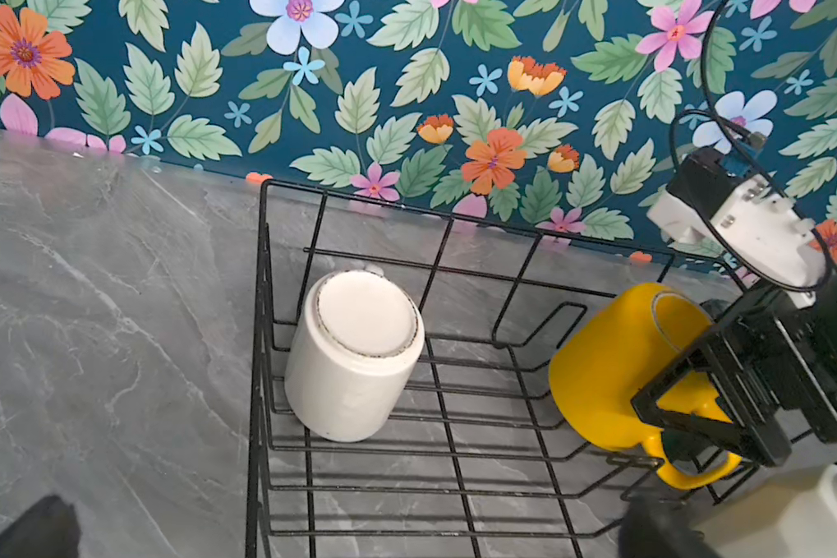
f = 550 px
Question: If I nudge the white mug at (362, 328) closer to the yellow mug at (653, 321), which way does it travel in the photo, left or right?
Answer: right

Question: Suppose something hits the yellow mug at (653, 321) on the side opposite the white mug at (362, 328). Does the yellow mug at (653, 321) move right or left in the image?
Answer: left

